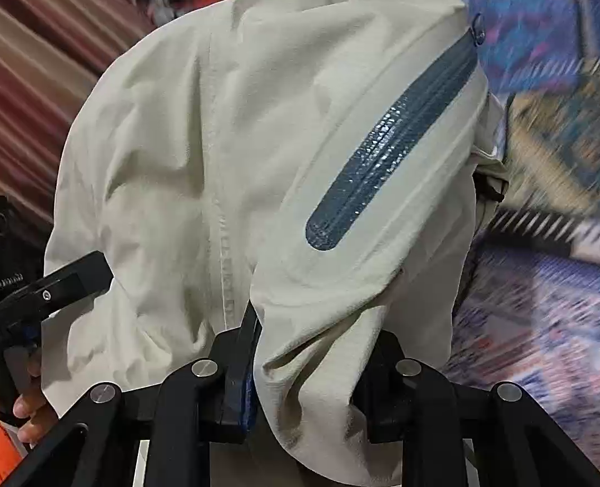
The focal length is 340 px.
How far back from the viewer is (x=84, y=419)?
0.06 m

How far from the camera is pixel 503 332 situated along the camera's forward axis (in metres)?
0.21

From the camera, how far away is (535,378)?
0.582 ft

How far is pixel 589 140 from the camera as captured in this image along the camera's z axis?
0.20m

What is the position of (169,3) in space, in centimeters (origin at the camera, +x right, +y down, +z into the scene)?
(-73.4, -130.6, 144.0)

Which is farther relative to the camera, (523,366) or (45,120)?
(45,120)

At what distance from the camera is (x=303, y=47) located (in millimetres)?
118

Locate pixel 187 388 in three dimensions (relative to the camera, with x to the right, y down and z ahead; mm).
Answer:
(-27, 36, 75)

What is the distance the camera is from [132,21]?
1.36 metres

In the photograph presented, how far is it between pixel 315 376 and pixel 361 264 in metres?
0.03

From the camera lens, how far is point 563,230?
0.668 feet

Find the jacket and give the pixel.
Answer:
(200,148)

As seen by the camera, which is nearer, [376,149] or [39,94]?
[376,149]

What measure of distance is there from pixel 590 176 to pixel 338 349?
0.26 metres

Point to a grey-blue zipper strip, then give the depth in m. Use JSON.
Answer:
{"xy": [390, 148], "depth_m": 0.088}

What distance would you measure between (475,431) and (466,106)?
0.09m

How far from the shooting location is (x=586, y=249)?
0.606ft

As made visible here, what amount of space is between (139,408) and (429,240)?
9.1 cm

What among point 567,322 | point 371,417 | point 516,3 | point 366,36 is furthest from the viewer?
point 516,3
